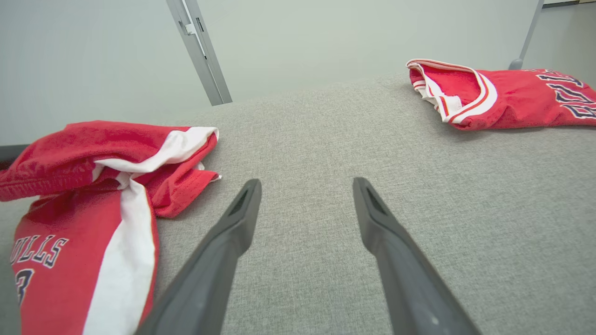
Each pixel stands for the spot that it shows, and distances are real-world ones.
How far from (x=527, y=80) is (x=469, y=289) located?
27.8cm

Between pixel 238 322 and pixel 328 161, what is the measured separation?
16.3 centimetres

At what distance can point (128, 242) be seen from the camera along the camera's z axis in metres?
0.188

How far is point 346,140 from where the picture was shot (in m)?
0.272

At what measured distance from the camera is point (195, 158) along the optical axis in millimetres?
240

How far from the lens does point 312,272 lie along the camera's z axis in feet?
0.553

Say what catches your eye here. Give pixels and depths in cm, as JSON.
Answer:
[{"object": "garment", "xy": [93, 196], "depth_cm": 23.1}, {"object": "jersey", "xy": [502, 91], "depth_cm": 26.0}]

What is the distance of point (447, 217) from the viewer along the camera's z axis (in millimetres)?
182

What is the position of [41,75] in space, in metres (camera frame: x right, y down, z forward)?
(-0.786, -0.281, 0.662)

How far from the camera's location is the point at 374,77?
435mm

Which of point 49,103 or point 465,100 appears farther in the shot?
point 49,103

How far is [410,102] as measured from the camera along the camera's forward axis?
32.1 centimetres

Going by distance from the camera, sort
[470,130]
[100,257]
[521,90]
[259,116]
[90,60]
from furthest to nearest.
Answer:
1. [90,60]
2. [259,116]
3. [521,90]
4. [470,130]
5. [100,257]

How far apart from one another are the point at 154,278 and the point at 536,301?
10.25 inches

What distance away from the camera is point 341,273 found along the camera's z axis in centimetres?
16.5

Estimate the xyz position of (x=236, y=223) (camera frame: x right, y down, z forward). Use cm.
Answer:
(-2.1, 2.0, 8.0)

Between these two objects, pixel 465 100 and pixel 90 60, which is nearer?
pixel 465 100

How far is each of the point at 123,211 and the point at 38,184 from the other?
8.9 centimetres
